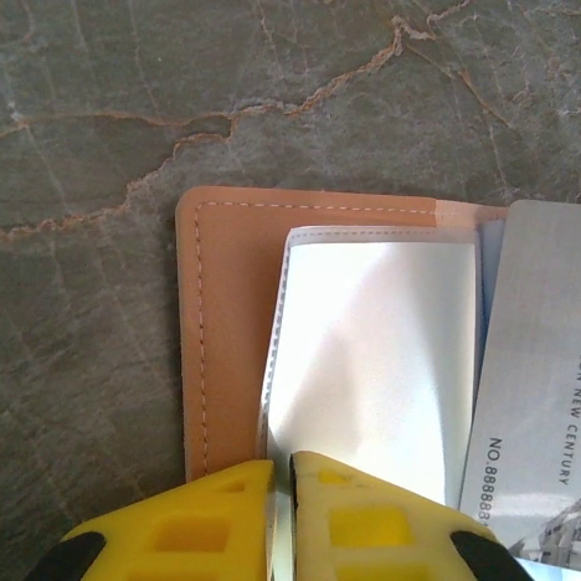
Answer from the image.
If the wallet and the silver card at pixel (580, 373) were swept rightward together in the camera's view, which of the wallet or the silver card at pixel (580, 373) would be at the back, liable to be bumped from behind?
the wallet
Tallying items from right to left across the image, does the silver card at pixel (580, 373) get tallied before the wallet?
yes
